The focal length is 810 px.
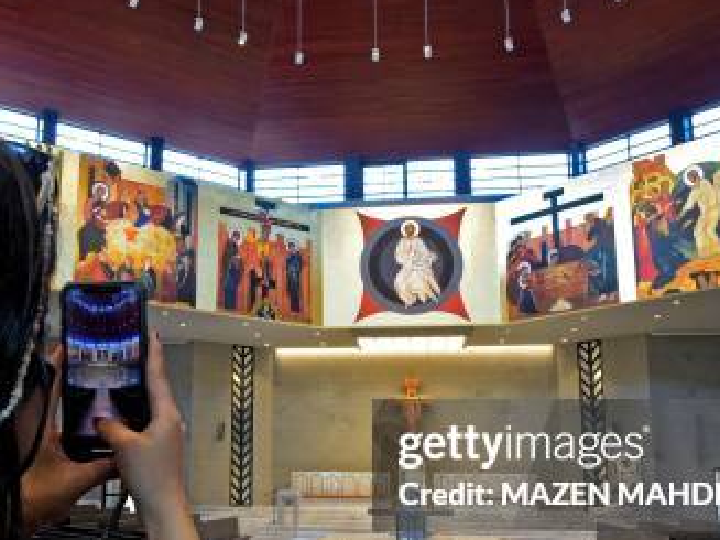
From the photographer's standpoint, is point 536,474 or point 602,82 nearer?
point 536,474

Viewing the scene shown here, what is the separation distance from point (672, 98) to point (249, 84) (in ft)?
27.6

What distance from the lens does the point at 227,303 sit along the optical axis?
1724 centimetres

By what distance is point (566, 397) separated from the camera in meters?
20.6

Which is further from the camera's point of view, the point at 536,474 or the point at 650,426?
the point at 650,426

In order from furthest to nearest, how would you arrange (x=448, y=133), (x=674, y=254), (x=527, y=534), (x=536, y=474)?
(x=448, y=133) → (x=674, y=254) → (x=527, y=534) → (x=536, y=474)

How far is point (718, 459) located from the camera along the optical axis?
740 inches

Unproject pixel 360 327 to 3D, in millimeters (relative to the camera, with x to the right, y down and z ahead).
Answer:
(-34, 1297, 18276)

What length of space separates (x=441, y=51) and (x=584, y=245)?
4870mm

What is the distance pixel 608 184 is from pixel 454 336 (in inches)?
188

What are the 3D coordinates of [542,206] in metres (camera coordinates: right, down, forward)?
(3.75, -1.31, 17.71)

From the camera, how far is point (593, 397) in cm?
2021

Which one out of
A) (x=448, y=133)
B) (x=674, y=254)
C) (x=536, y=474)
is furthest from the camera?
(x=448, y=133)

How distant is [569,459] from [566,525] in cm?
109

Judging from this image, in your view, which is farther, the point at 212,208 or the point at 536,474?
the point at 212,208

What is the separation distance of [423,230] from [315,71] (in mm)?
4181

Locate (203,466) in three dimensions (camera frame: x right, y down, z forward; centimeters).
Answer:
(-374, 469, 1884)

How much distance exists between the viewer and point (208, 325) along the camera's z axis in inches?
705

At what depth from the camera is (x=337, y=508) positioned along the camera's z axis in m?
18.9

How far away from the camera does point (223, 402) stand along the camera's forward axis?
1957 centimetres

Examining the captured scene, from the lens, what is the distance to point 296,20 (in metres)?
16.7

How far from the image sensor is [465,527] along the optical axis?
12.7m

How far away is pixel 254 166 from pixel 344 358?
5787mm
